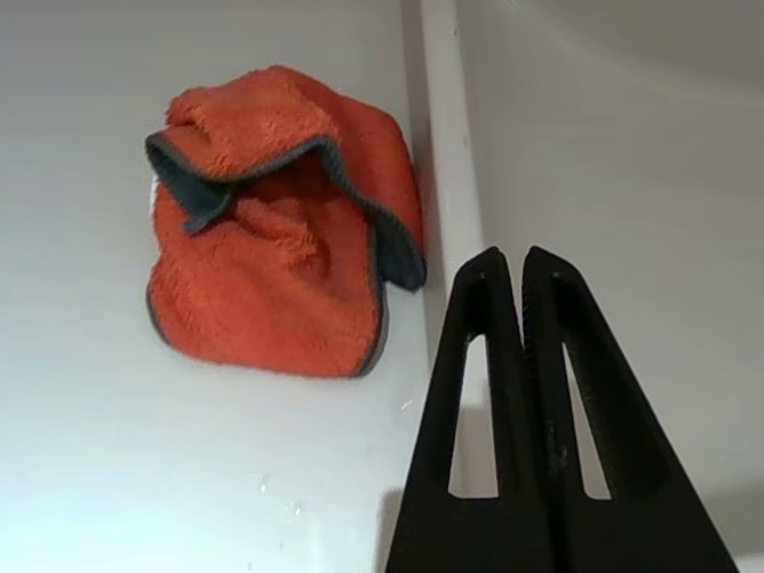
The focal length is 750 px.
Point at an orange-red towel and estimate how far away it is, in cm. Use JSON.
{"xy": [288, 223], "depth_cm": 28.2}
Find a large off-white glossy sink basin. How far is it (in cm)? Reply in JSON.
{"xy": [694, 42], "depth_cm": 42.0}
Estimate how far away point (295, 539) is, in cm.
27.3
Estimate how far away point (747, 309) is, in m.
0.376
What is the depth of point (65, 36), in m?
0.362
